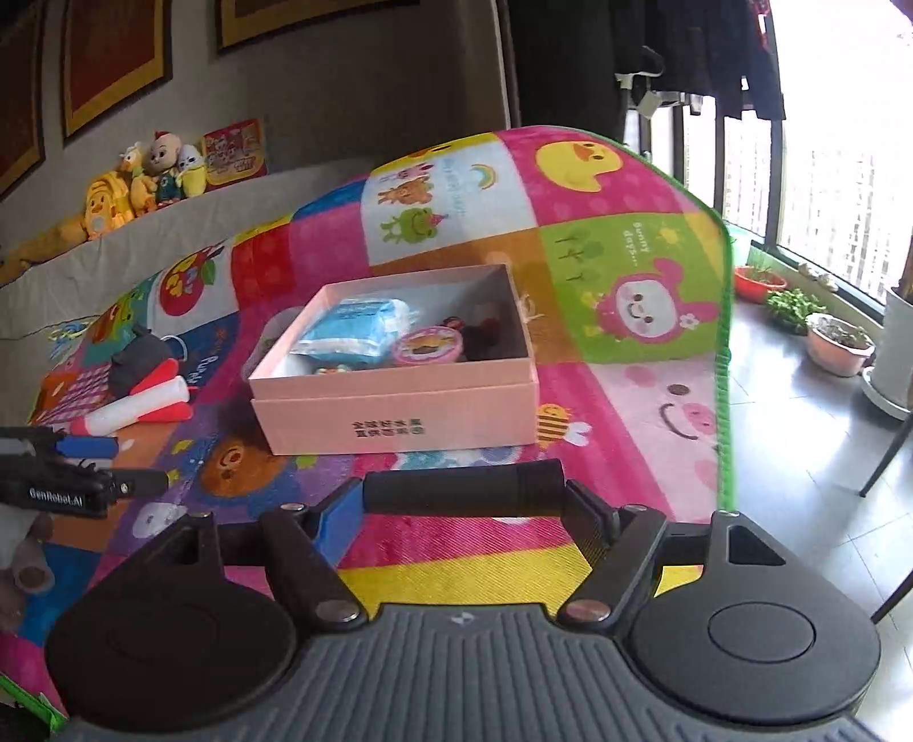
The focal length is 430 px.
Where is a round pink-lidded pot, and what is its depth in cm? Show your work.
Pixel: (426, 346)
Endpoints: (393, 348), (462, 343)
Apparent size = √((462 − 393)² + (348 − 343)²) = 69 px
True size ≈ 5.6 cm
Depth = focal length × true size ÷ apparent size = 430 × 5.6 ÷ 69 = 34.9 cm
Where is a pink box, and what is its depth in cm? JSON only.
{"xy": [471, 403], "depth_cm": 27.4}
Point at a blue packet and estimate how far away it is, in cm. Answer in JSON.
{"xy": [359, 331], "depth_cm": 34.6}
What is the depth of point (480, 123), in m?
0.73
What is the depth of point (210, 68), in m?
0.97
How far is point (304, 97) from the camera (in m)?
1.06
